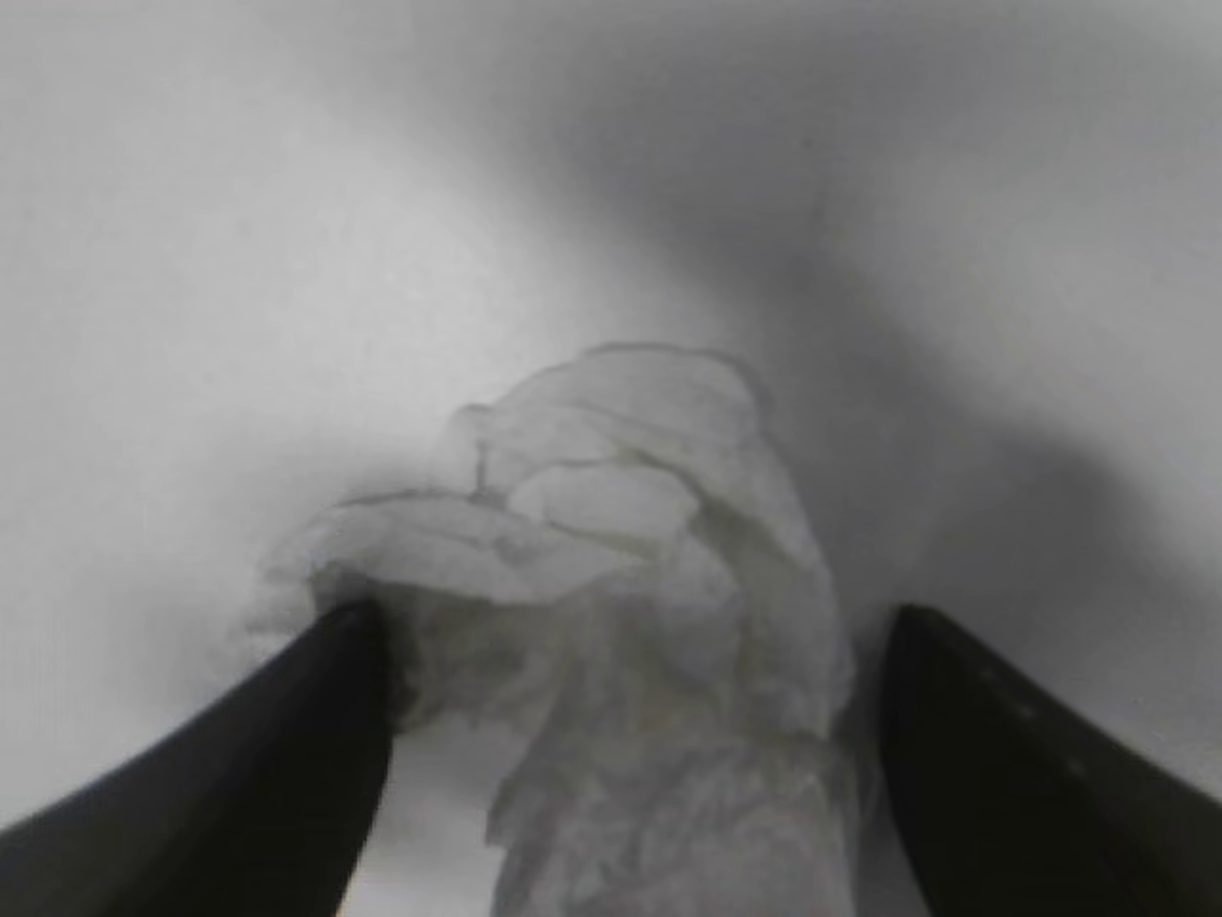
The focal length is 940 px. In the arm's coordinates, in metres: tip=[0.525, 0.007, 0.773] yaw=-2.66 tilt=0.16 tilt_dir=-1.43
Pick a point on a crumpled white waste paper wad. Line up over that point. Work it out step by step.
Crumpled white waste paper wad: at (621, 505)
Where the gripper would land: (629, 674)
Offset right in the picture ≈ -0.002 m
Offset up in the picture ≈ 0.026 m
Picture right, in the arm's axes = (cos(yaw), sin(yaw)) = (cos(-2.66), sin(-2.66)) = (-0.886, -0.463)
Picture up, in the arm's axes = (-sin(yaw), cos(yaw)) = (0.463, -0.886)
Move = offset right * picture right + offset up * picture up = -0.002 * (-0.886, -0.463) + 0.026 * (0.463, -0.886) = (0.014, -0.022) m
Goal = tip + move = (0.525, 0.007) + (0.014, -0.022) = (0.539, -0.015) m
Length of the move = sqrt(0.014^2 + (-0.022)^2) = 0.026 m
Lined up to begin with (within 0.02 m)? 0.026 >= 0.02, so no
